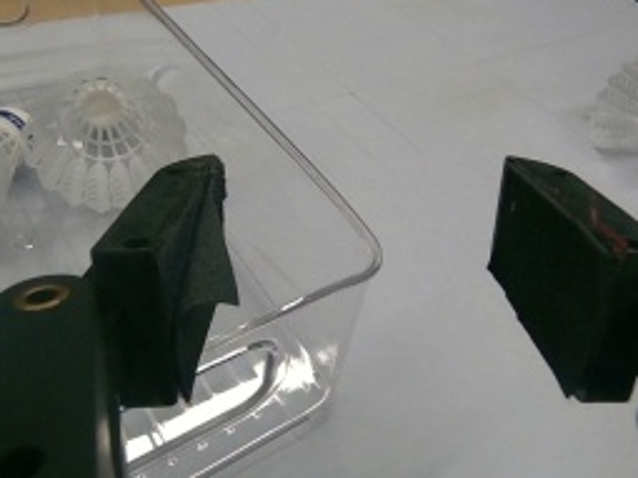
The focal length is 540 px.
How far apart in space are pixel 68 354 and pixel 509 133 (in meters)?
0.332

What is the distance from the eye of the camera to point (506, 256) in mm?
104

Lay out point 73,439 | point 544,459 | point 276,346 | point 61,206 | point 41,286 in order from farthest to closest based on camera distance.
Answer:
point 61,206 > point 544,459 > point 276,346 > point 41,286 > point 73,439

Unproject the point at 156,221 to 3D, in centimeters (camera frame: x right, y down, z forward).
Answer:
(-2.5, -0.3, 8.3)

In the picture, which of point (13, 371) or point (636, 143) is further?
point (636, 143)

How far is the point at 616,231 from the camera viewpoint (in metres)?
0.081

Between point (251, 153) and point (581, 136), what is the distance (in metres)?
0.259

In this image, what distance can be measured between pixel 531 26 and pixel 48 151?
42.0 centimetres

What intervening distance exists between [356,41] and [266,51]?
0.247ft

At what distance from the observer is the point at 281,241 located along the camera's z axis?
199mm

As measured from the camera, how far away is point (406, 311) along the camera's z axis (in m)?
0.234

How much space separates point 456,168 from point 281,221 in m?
0.155

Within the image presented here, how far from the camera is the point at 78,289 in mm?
76

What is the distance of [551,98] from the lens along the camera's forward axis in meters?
0.390

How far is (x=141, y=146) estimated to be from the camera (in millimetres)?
259

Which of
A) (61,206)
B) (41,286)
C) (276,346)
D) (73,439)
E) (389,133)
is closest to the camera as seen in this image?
(73,439)

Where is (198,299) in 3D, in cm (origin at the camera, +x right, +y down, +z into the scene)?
(-2.0, 1.0, 9.1)

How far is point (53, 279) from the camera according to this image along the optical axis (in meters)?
0.078

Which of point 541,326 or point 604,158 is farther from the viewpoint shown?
point 604,158

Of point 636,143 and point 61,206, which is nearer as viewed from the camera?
point 61,206

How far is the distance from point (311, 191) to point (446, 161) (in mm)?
169

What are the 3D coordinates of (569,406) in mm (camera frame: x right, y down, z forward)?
(99, 66, 212)

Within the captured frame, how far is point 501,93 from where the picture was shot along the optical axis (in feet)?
1.258
